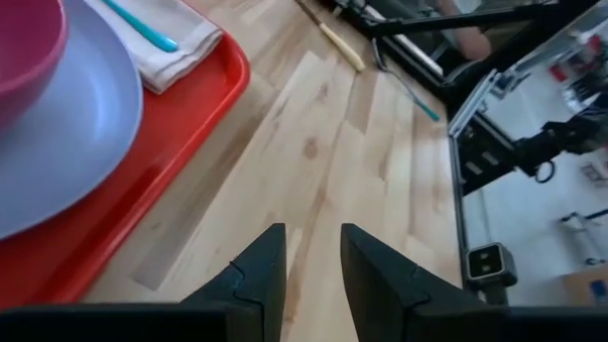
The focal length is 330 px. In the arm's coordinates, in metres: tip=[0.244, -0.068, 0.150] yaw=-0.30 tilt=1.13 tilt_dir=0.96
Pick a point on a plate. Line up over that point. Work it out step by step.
Plate: at (35, 167)
Spot straight below the gripper: (174, 340)
Gap right in the picture ≈ -0.115 m
Gap up in the picture ≈ 0.088 m
Picture right, in the arm's axes = (cos(yaw), sin(yaw)) = (cos(-0.30), sin(-0.30)) = (0.955, -0.296)
Picture up, in the arm's axes = (-sin(yaw), cos(yaw)) = (0.296, 0.955)
Move = gap right × picture right + gap up × picture up = -0.115 × (0.955, -0.296) + 0.088 × (0.296, 0.955) = (-0.084, 0.118) m
Goal = tip + move = (0.244, -0.068) + (-0.084, 0.118) = (0.160, 0.050) m
Length of the move = √((-0.084)² + 0.118²) = 0.145 m
Lined up already (within 0.02 m)? 0.145 ≥ 0.02, so no
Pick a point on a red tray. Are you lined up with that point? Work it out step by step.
Red tray: at (39, 267)
Spot straight below the gripper: (174, 340)
Gap right in the picture ≈ -0.087 m
Gap up in the picture ≈ 0.028 m
Picture right, in the arm's axes = (cos(yaw), sin(yaw)) = (cos(-0.30), sin(-0.30)) = (0.955, -0.296)
Picture up, in the arm's axes = (-sin(yaw), cos(yaw)) = (0.296, 0.955)
Move = gap right × picture right + gap up × picture up = -0.087 × (0.955, -0.296) + 0.028 × (0.296, 0.955) = (-0.075, 0.052) m
Goal = tip + move = (0.244, -0.068) + (-0.075, 0.052) = (0.169, -0.016) m
Length of the move = √((-0.075)² + 0.052²) = 0.091 m
Lined up (within 0.02 m)? 0.091 ≥ 0.02, so no
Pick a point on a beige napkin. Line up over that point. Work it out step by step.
Beige napkin: at (160, 66)
Spot straight below the gripper: (174, 340)
Gap right in the picture ≈ -0.071 m
Gap up in the picture ≈ 0.223 m
Picture right, in the arm's axes = (cos(yaw), sin(yaw)) = (cos(-0.30), sin(-0.30)) = (0.955, -0.296)
Picture up, in the arm's axes = (-sin(yaw), cos(yaw)) = (0.296, 0.955)
Move = gap right × picture right + gap up × picture up = -0.071 × (0.955, -0.296) + 0.223 × (0.296, 0.955) = (-0.002, 0.234) m
Goal = tip + move = (0.244, -0.068) + (-0.002, 0.234) = (0.242, 0.166) m
Length of the move = √((-0.002)² + 0.234²) = 0.234 m
Lined up already (within 0.02 m)? 0.234 ≥ 0.02, so no
